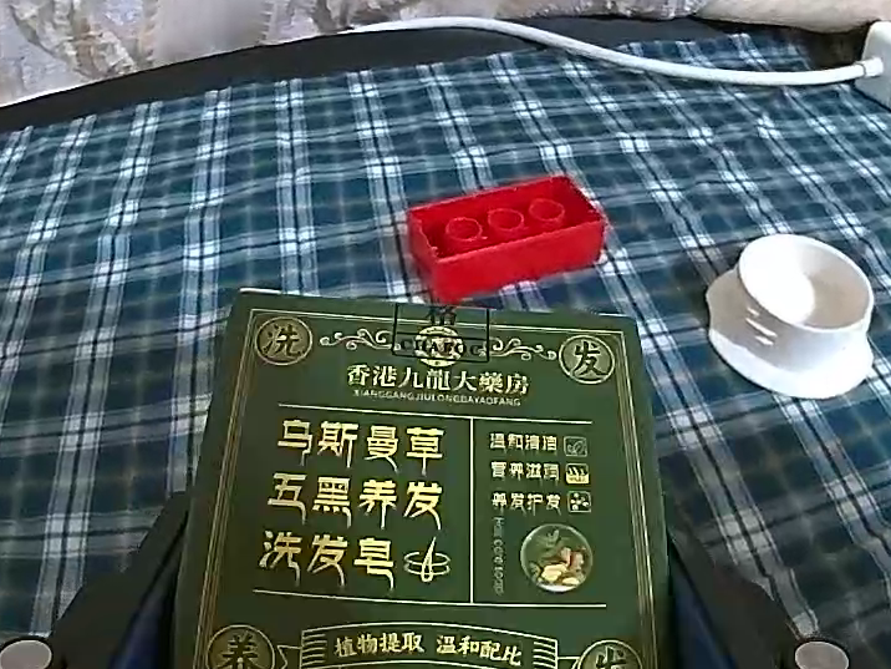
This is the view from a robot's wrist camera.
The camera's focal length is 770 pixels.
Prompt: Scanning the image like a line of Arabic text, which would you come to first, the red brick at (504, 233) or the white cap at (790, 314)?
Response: The white cap.

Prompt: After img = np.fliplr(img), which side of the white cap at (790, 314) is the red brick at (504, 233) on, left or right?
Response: Right.

